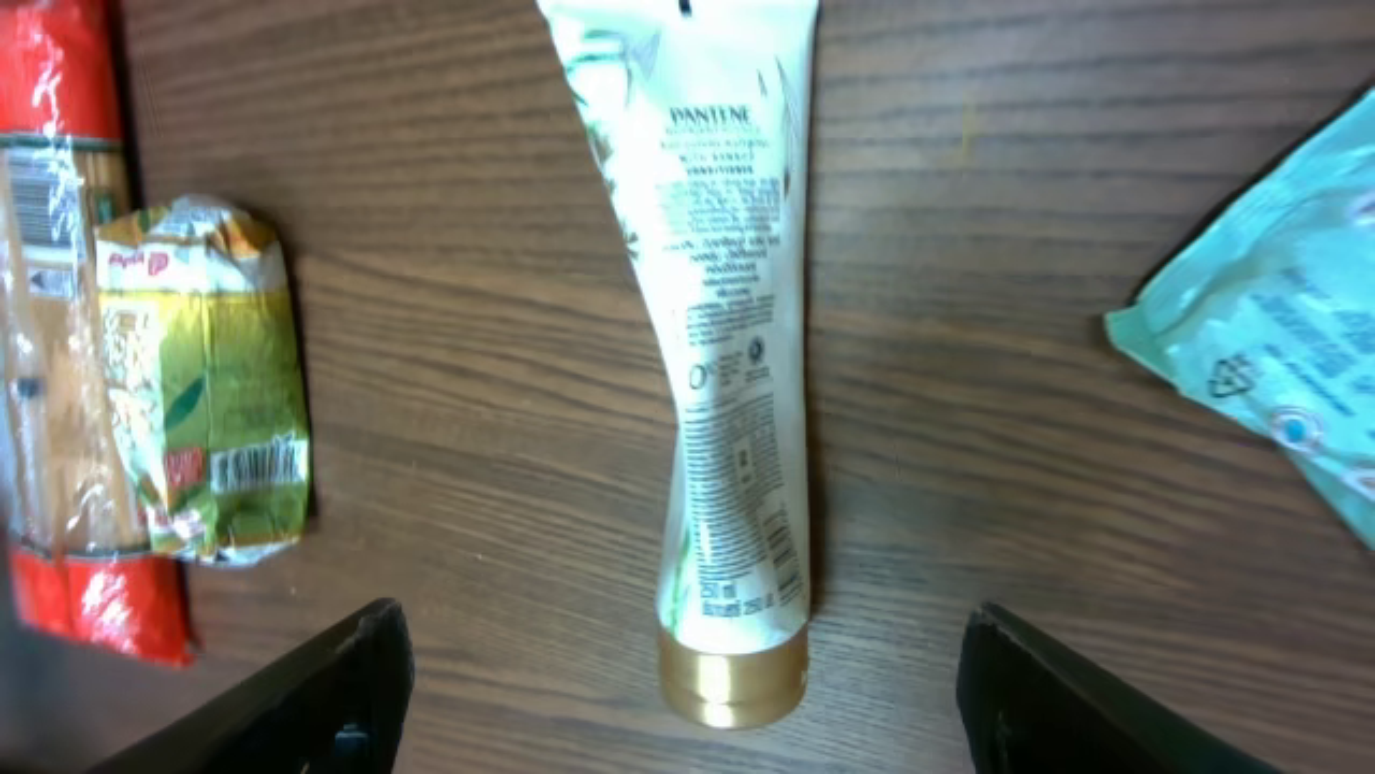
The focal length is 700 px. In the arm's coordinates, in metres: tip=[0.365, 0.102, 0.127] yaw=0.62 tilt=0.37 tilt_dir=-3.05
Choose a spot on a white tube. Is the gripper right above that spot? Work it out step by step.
White tube: pixel (720, 388)
Spot straight below the gripper: (819, 395)
Error right in the image ≈ -0.020 m
Error up in the image ≈ 0.012 m
Image right, in the arm's axes = (cos(yaw), sin(yaw)) = (cos(0.62), sin(0.62)) = (0.814, 0.581)
Image up, in the arm's axes = (-sin(yaw), cos(yaw)) = (-0.581, 0.814)
Move = error right × image right + error up × image up = -0.020 × (0.814, 0.581) + 0.012 × (-0.581, 0.814) = (-0.023, -0.002) m
Target = tip + move = (0.365, 0.102) + (-0.023, -0.002) = (0.342, 0.100) m
Length of the move = √((-0.023)² + (-0.002)²) = 0.023 m
Lined up (within 0.02 m)? 0.023 ≥ 0.02, so no
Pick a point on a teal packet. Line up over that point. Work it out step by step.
Teal packet: pixel (1290, 342)
Spot straight below the gripper: (819, 395)
Error right in the image ≈ 0.108 m
Error up in the image ≈ 0.029 m
Image right, in the arm's axes = (cos(yaw), sin(yaw)) = (cos(0.62), sin(0.62)) = (0.814, 0.581)
Image up, in the arm's axes = (-sin(yaw), cos(yaw)) = (-0.581, 0.814)
Move = error right × image right + error up × image up = 0.108 × (0.814, 0.581) + 0.029 × (-0.581, 0.814) = (0.071, 0.086) m
Target = tip + move = (0.365, 0.102) + (0.071, 0.086) = (0.436, 0.188) m
Length of the move = √(0.071² + 0.086²) = 0.112 m
Lined up before moving (within 0.02 m)? 0.112 ≥ 0.02, so no
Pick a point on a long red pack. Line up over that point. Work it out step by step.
Long red pack: pixel (52, 280)
Spot straight below the gripper: (819, 395)
Error right in the image ≈ -0.310 m
Error up in the image ≈ 0.027 m
Image right, in the arm's axes = (cos(yaw), sin(yaw)) = (cos(0.62), sin(0.62)) = (0.814, 0.581)
Image up, in the arm's axes = (-sin(yaw), cos(yaw)) = (-0.581, 0.814)
Move = error right × image right + error up × image up = -0.310 × (0.814, 0.581) + 0.027 × (-0.581, 0.814) = (-0.268, -0.158) m
Target = tip + move = (0.365, 0.102) + (-0.268, -0.158) = (0.097, -0.056) m
Length of the move = √((-0.268)² + (-0.158)²) = 0.311 m
Lined up before moving (within 0.02 m)? 0.311 ≥ 0.02, so no
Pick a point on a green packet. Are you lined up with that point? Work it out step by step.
Green packet: pixel (211, 377)
Spot straight below the gripper: (819, 395)
Error right in the image ≈ -0.219 m
Error up in the image ≈ -0.004 m
Image right, in the arm's axes = (cos(yaw), sin(yaw)) = (cos(0.62), sin(0.62)) = (0.814, 0.581)
Image up, in the arm's axes = (-sin(yaw), cos(yaw)) = (-0.581, 0.814)
Move = error right × image right + error up × image up = -0.219 × (0.814, 0.581) + (-0.004) × (-0.581, 0.814) = (-0.176, -0.130) m
Target = tip + move = (0.365, 0.102) + (-0.176, -0.130) = (0.189, -0.028) m
Length of the move = √((-0.176)² + (-0.130)²) = 0.219 m
Lined up (within 0.02 m)? 0.219 ≥ 0.02, so no
